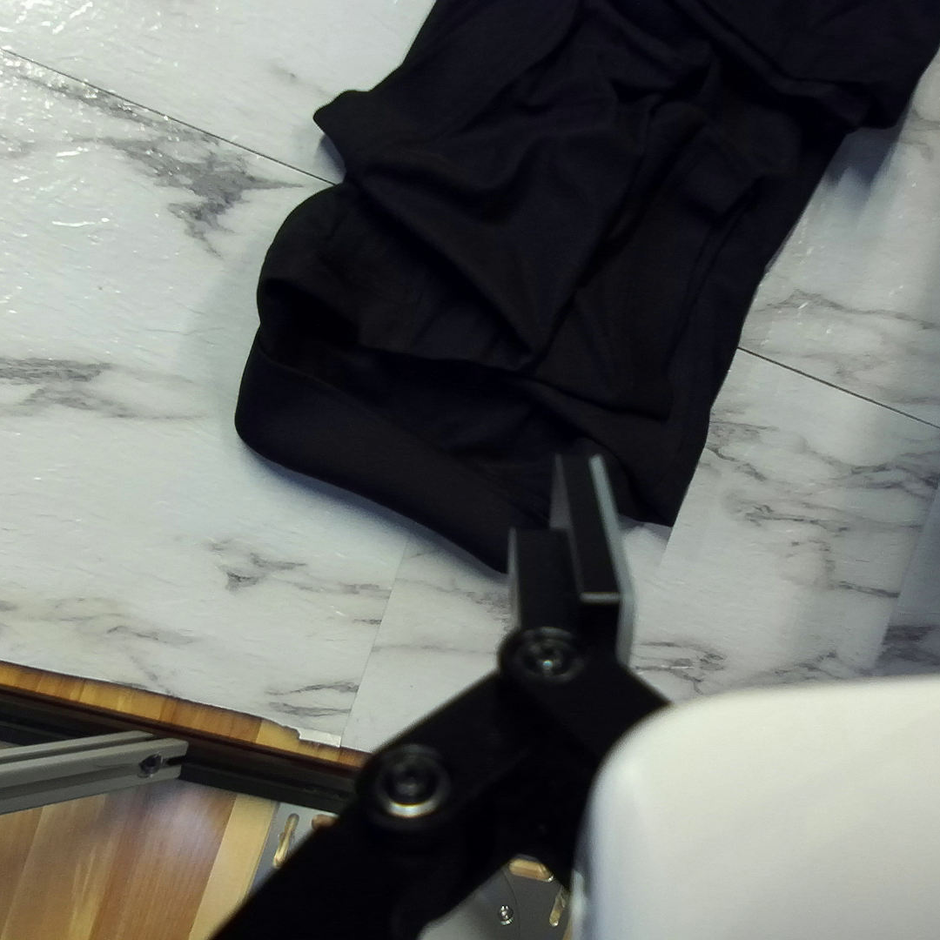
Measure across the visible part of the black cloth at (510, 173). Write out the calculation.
Physical size: about 23.0 cm
Edge pixels: (363, 91), (747, 306)
Size in pixels = sqrt((747 - 363)^2 + (306 - 91)^2) = 440 px
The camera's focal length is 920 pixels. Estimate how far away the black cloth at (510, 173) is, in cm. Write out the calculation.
Depth = focal length * physical size / size in pixels = 920 * 23.0 / 440 = 48.1 cm
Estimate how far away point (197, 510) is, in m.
0.456
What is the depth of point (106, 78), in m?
0.423
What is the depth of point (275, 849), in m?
0.491
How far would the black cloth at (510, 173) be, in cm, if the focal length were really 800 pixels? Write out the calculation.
Depth = focal length * physical size / size in pixels = 800 * 23.0 / 440 = 41.8 cm
